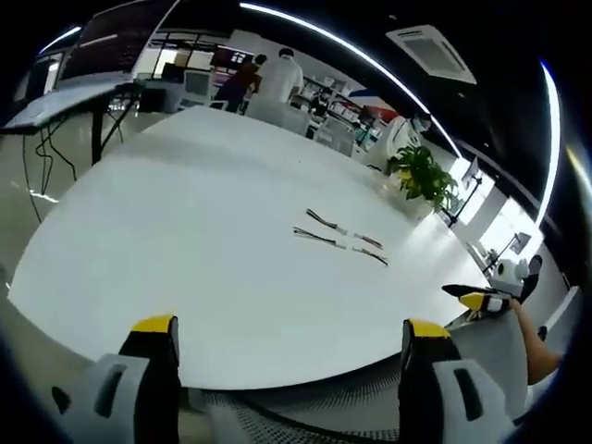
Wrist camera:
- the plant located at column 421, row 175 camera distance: 27.8 inches
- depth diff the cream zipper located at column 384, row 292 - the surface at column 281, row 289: not in view
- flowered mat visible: no
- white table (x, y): column 185, row 240
